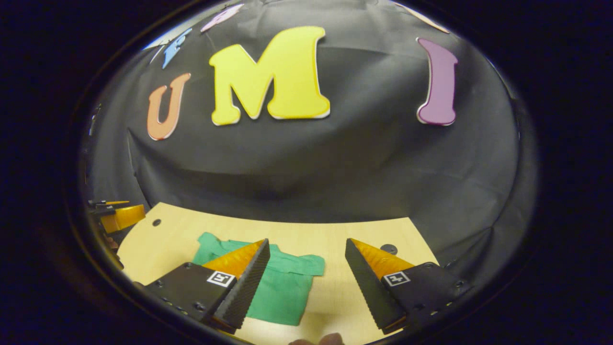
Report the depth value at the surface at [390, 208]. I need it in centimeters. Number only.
45.0
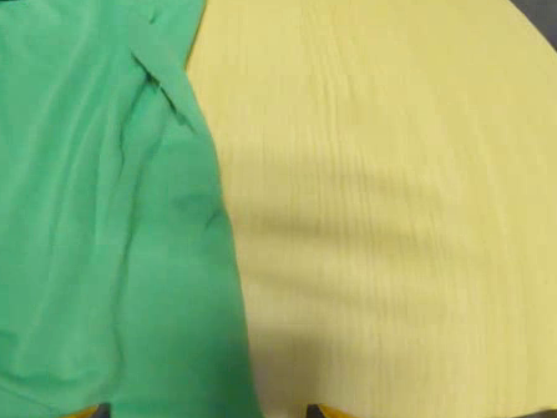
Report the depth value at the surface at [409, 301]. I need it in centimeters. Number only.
16.8
